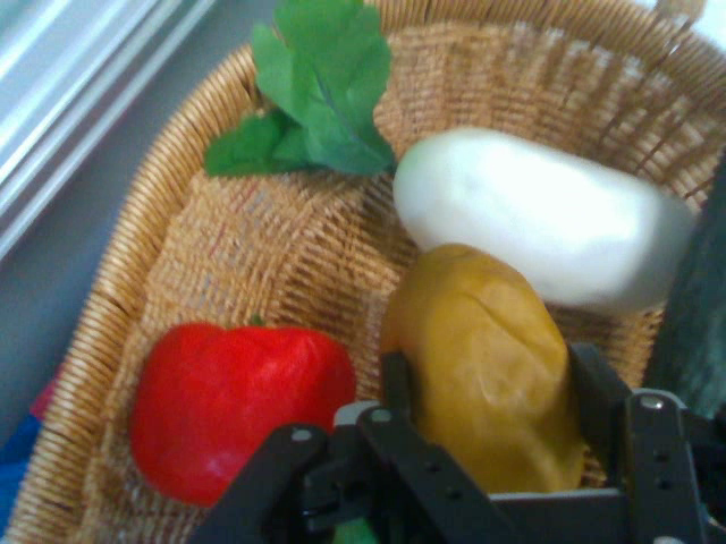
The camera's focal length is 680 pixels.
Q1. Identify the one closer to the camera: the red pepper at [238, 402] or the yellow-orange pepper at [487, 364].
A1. the yellow-orange pepper

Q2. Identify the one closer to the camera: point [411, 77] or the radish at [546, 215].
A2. the radish at [546, 215]

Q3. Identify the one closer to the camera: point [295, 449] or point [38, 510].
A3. point [295, 449]

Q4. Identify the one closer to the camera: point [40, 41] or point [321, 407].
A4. point [321, 407]

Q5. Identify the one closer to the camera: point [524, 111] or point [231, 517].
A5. point [231, 517]

